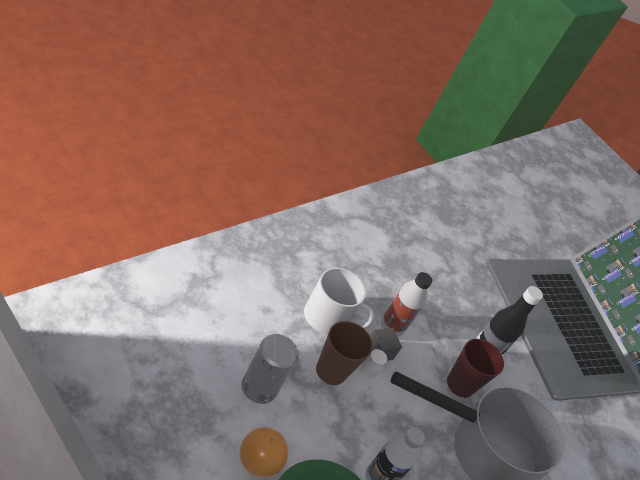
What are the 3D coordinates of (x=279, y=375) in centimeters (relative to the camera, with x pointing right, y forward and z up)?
(-6.6, 138.7, -22.1)

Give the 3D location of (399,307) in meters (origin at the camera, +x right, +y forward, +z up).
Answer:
(0.150, 1.608, -0.128)

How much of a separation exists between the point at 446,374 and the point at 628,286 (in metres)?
0.522

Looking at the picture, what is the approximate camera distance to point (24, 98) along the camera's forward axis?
278.3cm

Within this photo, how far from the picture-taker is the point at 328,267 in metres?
1.719

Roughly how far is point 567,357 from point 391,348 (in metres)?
0.429

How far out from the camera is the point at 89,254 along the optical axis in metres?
2.457

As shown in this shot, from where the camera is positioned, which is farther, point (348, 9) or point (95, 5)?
point (348, 9)

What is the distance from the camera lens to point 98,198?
260.9 centimetres

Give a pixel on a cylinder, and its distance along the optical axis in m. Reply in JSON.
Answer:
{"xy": [374, 363], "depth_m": 1.539}

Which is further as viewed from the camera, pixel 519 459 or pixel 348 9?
pixel 348 9

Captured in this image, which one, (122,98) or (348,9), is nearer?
(122,98)

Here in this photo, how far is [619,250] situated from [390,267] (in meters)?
0.547

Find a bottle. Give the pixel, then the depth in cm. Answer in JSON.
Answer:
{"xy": [396, 456], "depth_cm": 134.8}

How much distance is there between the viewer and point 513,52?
2.912m

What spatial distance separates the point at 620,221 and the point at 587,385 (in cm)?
60.8

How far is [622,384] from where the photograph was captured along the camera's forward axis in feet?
5.806

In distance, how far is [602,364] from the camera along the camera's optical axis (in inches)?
70.37

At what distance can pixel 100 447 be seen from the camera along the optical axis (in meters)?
1.303
